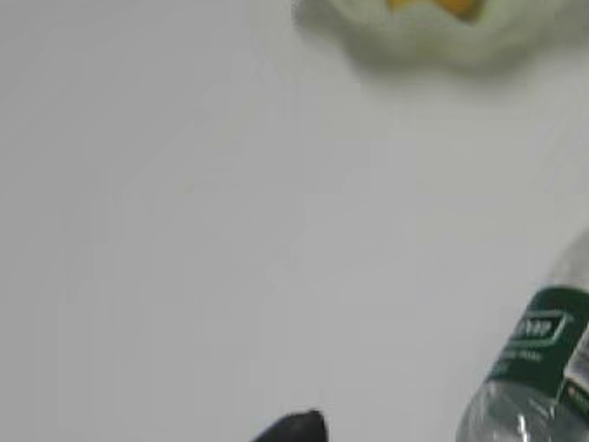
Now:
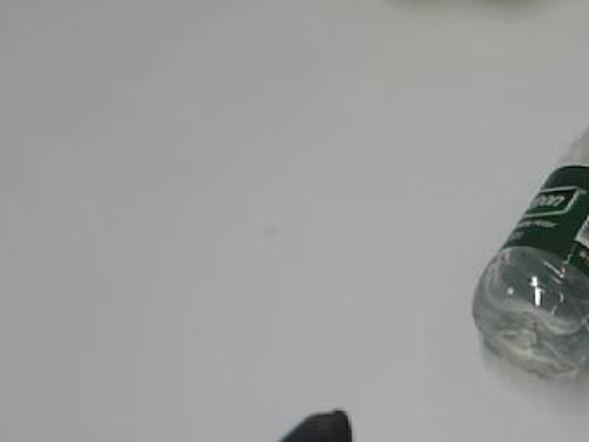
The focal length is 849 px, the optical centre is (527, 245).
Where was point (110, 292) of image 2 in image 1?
[64, 426]
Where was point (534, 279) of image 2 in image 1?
[521, 420]
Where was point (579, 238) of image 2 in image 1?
[567, 373]
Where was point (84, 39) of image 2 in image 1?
[40, 133]
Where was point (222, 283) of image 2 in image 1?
[186, 413]
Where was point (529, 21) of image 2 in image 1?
[509, 108]
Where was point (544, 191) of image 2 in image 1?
[530, 315]
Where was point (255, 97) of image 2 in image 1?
[223, 197]
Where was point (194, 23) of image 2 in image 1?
[159, 114]
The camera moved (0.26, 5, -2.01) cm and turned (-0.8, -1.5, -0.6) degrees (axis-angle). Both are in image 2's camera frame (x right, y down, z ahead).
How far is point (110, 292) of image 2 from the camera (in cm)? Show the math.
Match in image 1: (64, 426)
Lens distortion: too large to triangulate
Depth ≈ 40.0 cm
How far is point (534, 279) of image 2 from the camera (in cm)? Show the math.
Match in image 1: (521, 420)
Lens distortion: small
Without the rotation = (521, 420) rotated by (0.8, 1.5, 0.6) degrees = (541, 408)
Shift in y = 408 - 279 = 129 px
Pixels from centre = 408 - 245 = 163 px
Depth = (focal length * move down - pixels from centre * move ahead) / shift = (849 * 5 - 163 * (-2.01)) / 129 = (4245 - (-327.63)) / 129 = 4572.63 / 129 = 35.4 cm
